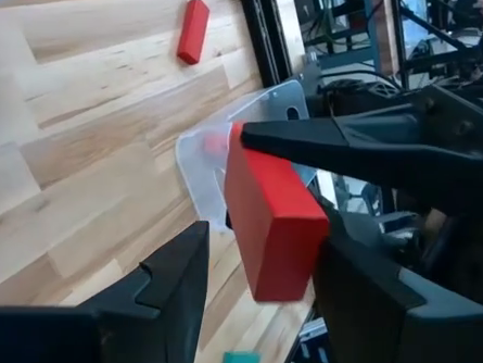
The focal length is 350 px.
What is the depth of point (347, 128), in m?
0.13
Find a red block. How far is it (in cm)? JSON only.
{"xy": [279, 220], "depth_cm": 8.9}
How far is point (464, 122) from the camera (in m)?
0.14
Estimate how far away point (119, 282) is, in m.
0.07
